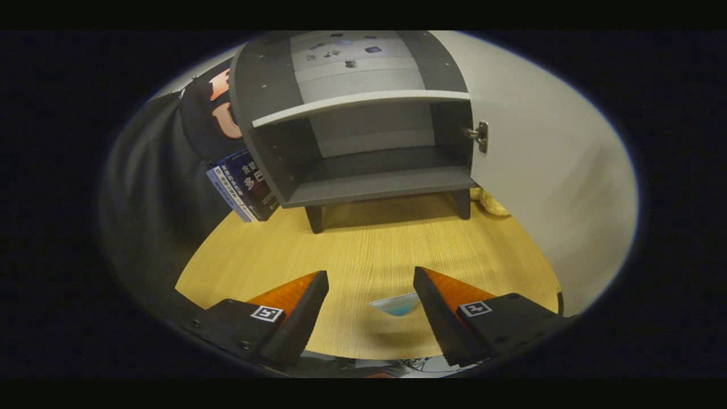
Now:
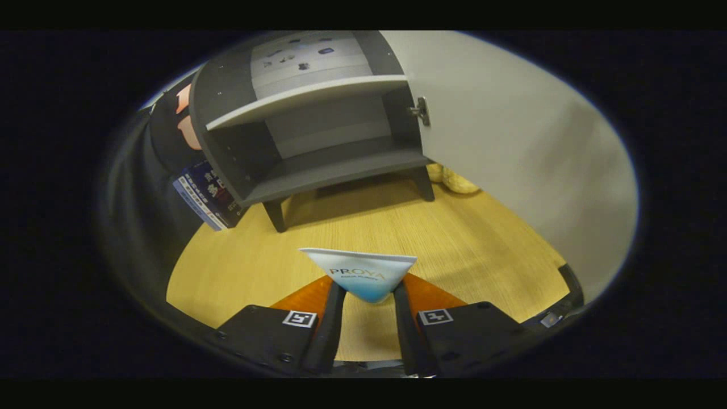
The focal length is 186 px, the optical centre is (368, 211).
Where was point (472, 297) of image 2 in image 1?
hidden
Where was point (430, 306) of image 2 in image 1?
on the gripper
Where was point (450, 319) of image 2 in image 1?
on the gripper
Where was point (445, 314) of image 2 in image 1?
on the gripper
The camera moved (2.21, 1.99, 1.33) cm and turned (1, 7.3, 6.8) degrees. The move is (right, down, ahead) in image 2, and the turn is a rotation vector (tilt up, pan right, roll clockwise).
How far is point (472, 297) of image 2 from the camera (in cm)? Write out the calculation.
Match in image 1: hidden, so can't triangulate
Estimated depth ≈ 14.4 cm
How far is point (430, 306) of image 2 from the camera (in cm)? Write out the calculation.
Match in image 1: it moves with the camera, so can't triangulate
Estimated depth ≈ 8.5 cm
